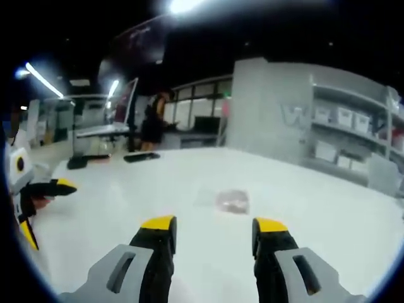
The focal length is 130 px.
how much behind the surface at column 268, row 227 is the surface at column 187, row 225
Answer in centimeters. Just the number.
13.0
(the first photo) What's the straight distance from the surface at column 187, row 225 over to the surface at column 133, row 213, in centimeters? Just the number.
10.8
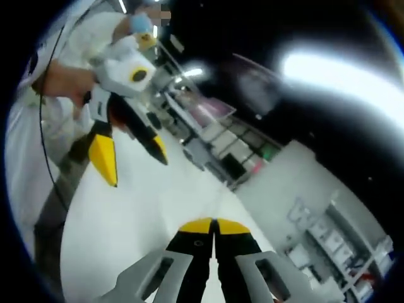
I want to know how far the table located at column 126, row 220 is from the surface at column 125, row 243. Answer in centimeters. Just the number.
3.2
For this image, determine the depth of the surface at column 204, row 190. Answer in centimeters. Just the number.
52.4
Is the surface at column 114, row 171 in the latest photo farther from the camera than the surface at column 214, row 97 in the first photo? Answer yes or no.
no
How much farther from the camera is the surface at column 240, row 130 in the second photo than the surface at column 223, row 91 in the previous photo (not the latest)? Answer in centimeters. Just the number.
157.5
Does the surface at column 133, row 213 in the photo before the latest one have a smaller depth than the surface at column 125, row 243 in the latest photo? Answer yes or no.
no
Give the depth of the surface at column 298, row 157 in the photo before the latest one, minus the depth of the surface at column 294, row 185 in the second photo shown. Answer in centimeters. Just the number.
-119.6
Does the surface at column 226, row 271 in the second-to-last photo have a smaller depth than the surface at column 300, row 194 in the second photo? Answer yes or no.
yes
